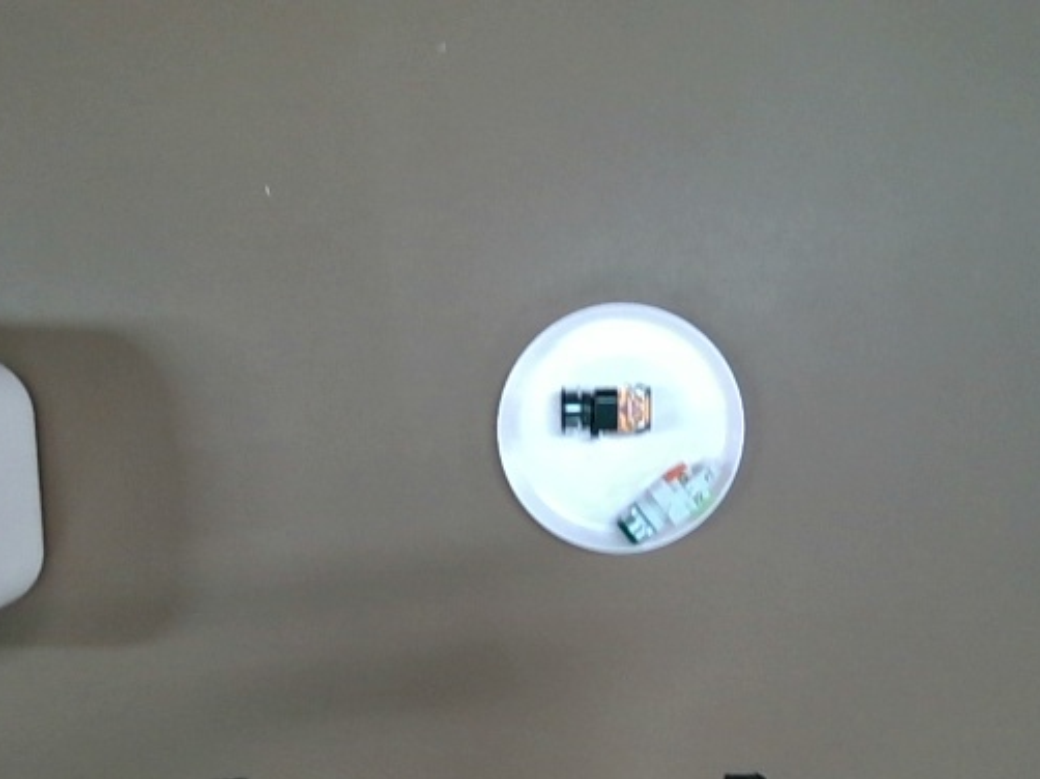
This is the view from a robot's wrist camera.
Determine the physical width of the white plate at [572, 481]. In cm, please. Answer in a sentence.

I'd estimate 18.4 cm.

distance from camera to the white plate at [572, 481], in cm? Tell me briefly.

Depth: 62.0 cm.

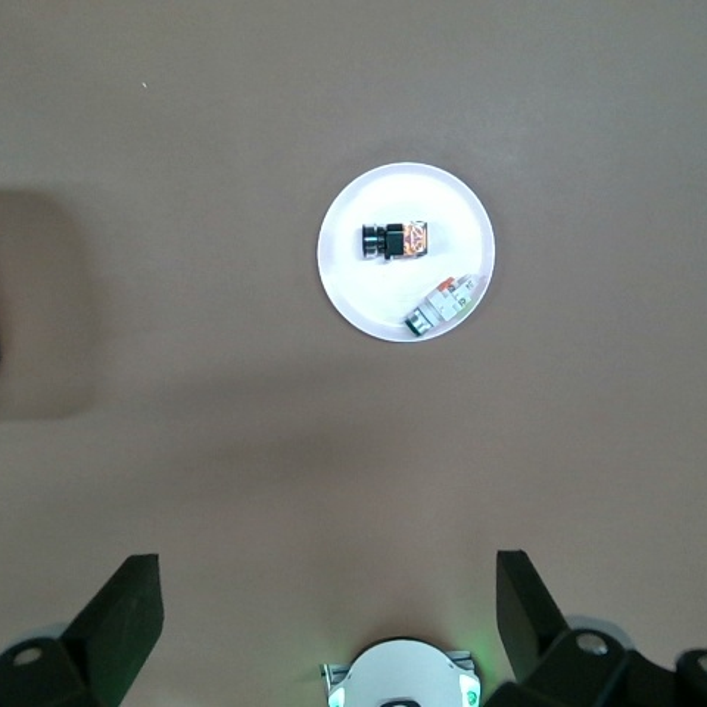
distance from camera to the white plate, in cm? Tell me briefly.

Depth: 61.6 cm.

